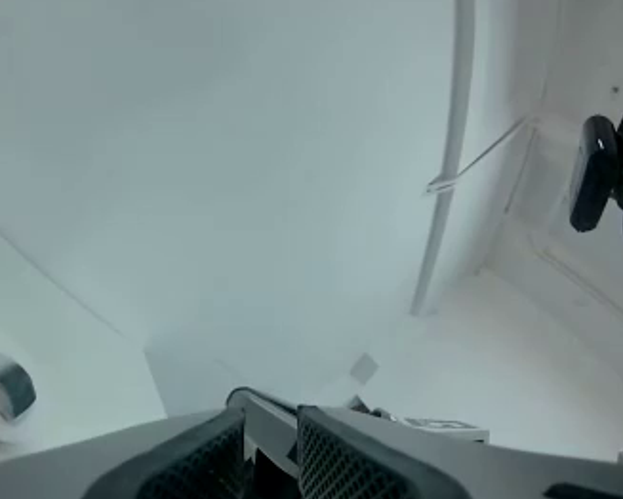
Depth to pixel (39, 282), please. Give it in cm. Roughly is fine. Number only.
42
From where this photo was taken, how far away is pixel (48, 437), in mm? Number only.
240
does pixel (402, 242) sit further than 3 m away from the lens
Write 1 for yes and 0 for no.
0
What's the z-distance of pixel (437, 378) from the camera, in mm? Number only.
1996
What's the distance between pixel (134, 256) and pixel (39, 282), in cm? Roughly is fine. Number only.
22
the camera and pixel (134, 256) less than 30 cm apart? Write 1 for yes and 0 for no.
0
